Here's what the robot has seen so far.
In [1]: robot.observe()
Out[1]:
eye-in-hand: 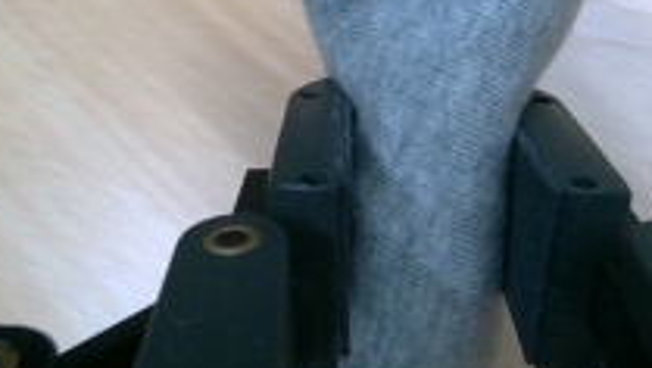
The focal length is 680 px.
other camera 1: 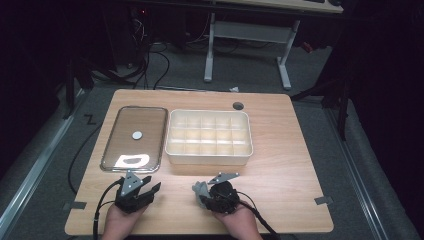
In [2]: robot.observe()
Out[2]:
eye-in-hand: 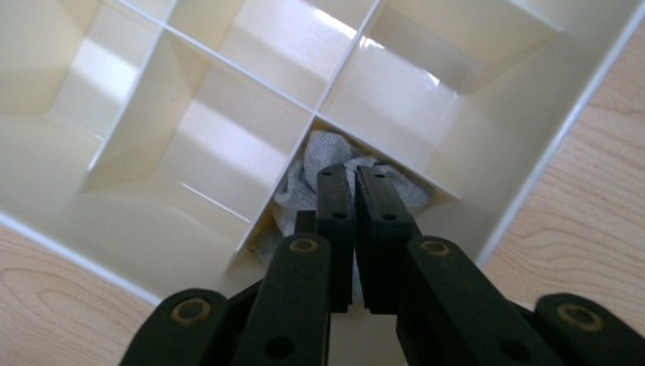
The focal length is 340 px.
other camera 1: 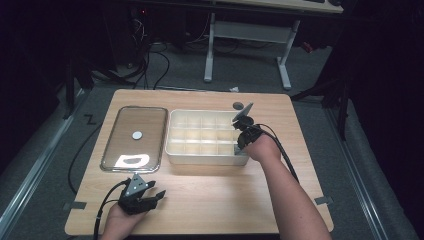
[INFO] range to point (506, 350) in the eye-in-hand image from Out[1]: 12 cm
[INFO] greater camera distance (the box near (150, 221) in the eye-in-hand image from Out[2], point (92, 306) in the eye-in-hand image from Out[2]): point (92, 306) in the eye-in-hand image from Out[2]
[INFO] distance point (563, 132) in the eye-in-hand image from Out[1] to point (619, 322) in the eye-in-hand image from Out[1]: 3 cm
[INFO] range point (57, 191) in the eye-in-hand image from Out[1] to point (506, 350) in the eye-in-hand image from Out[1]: 10 cm
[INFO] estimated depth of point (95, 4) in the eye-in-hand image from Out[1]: 16 cm
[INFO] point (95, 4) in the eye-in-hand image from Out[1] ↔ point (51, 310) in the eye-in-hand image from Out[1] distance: 7 cm
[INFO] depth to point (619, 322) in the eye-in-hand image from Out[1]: 7 cm
